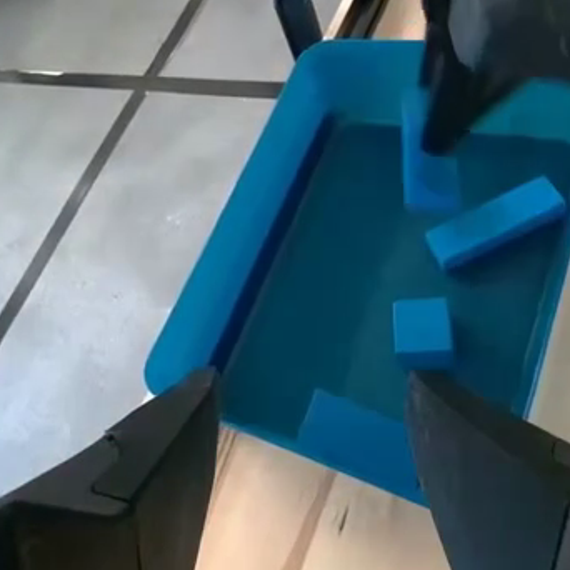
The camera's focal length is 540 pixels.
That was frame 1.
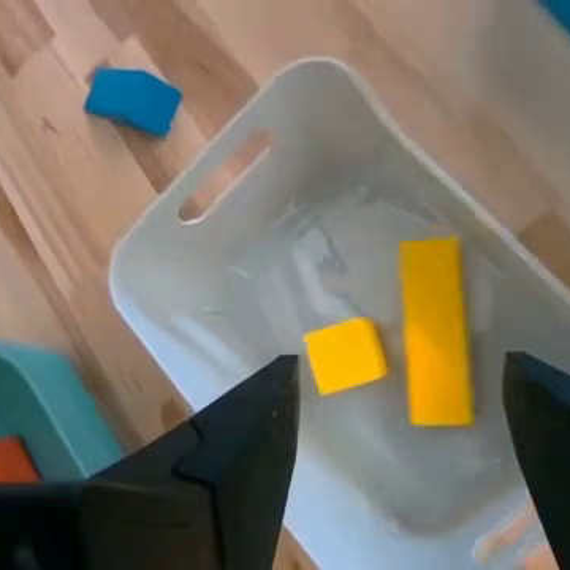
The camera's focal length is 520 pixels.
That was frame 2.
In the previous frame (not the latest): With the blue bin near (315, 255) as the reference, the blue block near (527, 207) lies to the right in the picture.
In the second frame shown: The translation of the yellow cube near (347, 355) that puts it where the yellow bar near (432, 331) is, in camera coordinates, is 41 millimeters to the right, 12 millimeters up and 3 millimeters back.
